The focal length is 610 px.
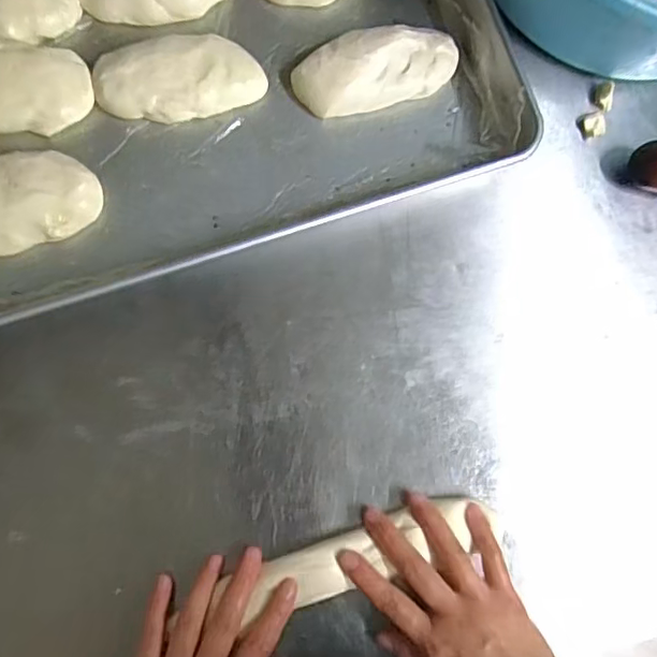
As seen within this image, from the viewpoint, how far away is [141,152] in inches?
19.26

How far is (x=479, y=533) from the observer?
0.446 metres

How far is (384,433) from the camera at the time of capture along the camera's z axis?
1.556 ft

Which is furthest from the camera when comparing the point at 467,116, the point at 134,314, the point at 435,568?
the point at 467,116

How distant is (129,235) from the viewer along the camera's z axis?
485 millimetres

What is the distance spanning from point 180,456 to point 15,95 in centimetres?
30.2

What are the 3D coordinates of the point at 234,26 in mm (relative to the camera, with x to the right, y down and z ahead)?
(-80, -259, 520)

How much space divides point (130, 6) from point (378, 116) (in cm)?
22.1

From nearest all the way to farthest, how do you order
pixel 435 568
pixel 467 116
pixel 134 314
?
pixel 435 568 → pixel 134 314 → pixel 467 116

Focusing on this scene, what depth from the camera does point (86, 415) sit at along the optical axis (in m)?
0.463

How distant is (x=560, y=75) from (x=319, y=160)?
0.768 ft

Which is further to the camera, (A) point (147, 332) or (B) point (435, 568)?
(A) point (147, 332)

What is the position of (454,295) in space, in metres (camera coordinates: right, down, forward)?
(0.104, -0.027, 0.502)

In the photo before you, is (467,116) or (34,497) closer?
(34,497)

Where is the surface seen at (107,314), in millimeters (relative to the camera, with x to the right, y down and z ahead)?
(-169, -11, 464)

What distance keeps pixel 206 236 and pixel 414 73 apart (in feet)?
0.716

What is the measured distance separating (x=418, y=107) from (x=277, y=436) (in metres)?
0.302

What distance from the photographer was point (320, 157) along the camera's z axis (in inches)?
19.94

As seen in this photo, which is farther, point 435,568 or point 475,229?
point 475,229

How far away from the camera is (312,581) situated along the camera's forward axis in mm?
430

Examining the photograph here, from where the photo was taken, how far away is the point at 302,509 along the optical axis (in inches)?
17.99

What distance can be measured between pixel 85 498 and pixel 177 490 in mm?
70

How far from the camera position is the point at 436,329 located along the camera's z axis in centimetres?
49.4
